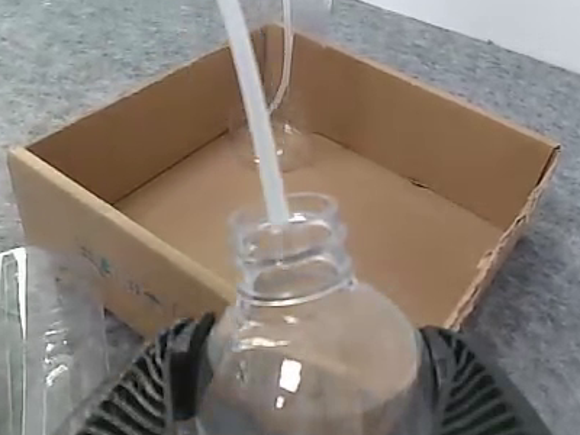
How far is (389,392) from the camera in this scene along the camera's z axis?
0.363 feet

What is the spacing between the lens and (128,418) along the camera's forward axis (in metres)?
0.099

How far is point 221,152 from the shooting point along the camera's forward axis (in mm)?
327

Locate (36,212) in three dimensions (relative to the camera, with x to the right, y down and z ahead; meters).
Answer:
(-0.089, -0.002, 0.241)

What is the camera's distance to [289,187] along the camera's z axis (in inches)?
12.31

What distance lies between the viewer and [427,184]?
31.8 centimetres

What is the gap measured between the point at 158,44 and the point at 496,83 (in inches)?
8.37

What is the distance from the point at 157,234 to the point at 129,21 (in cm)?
19.2

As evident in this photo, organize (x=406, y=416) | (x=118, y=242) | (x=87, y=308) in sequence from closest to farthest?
(x=406, y=416) → (x=118, y=242) → (x=87, y=308)

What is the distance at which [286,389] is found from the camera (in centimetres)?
11.4

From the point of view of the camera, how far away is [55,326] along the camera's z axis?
24.7 cm

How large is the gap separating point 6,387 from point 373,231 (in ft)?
0.514

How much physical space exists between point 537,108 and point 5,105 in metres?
0.300

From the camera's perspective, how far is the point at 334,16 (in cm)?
45.4

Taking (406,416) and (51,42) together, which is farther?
(51,42)

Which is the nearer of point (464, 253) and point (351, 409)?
point (351, 409)

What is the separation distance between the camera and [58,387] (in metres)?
0.231

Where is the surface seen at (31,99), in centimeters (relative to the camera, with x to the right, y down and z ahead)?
(-13.3, -6.1, 34.9)

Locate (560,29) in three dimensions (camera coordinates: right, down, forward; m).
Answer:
(0.181, -0.126, 0.423)

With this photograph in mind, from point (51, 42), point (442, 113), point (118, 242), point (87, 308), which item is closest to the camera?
point (118, 242)

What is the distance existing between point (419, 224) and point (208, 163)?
0.348 ft

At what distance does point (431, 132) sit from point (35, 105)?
0.201m

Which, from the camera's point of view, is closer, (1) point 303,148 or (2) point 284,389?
(2) point 284,389
